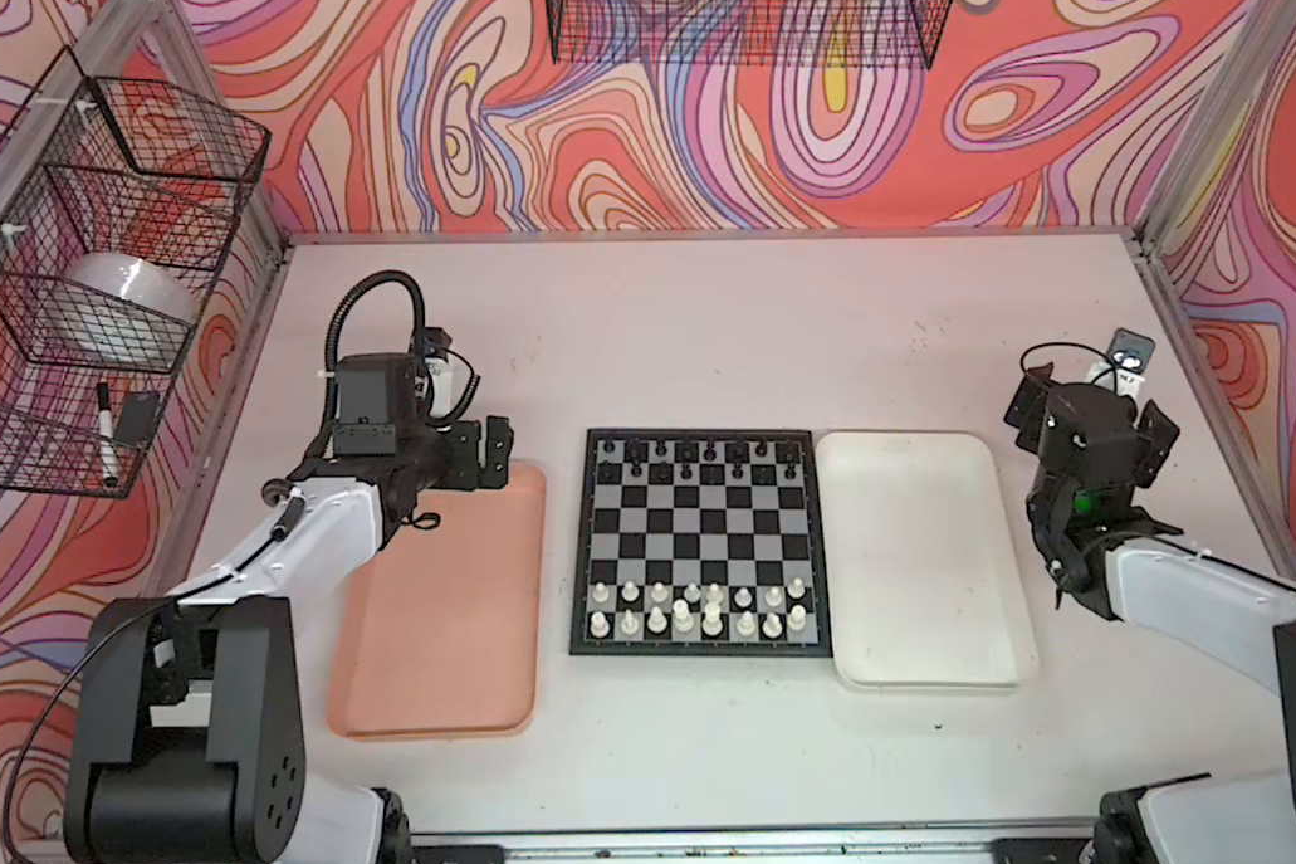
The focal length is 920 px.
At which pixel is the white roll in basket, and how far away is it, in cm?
(111, 310), 71.0 cm
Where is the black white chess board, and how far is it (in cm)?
(693, 541), 93.8 cm
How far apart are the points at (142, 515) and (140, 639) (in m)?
0.61
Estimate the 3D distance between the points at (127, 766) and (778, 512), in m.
0.63
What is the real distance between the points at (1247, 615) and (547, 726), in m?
0.58
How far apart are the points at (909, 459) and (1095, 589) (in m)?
0.34
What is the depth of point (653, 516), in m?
0.95
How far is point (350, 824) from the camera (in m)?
0.62
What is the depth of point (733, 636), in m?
0.87
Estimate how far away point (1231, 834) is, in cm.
57.0
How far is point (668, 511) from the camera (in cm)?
95.8
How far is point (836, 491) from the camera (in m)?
1.00
